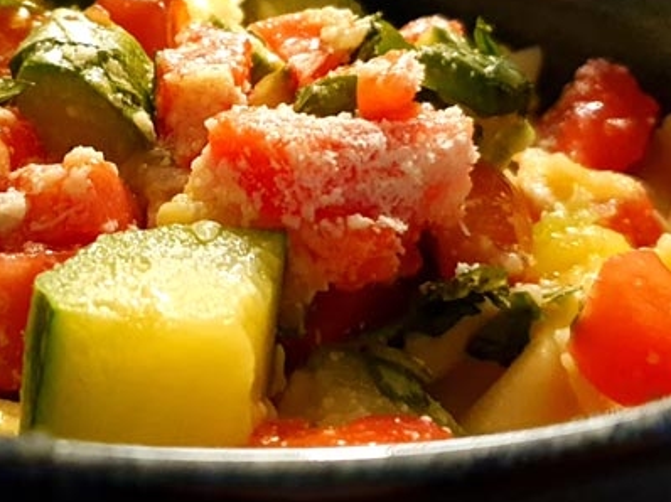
<question>longest dimension the diced tomato chunk at pixel (336, 189)</question>
<answer>2.8 centimeters.</answer>
<question>Would you mind estimating how wide the diced tomato chunk at pixel (336, 189) is?</question>
<answer>1.7 centimeters.</answer>
<question>Depth reading at the pasta salad?</question>
<answer>24.5 centimeters.</answer>
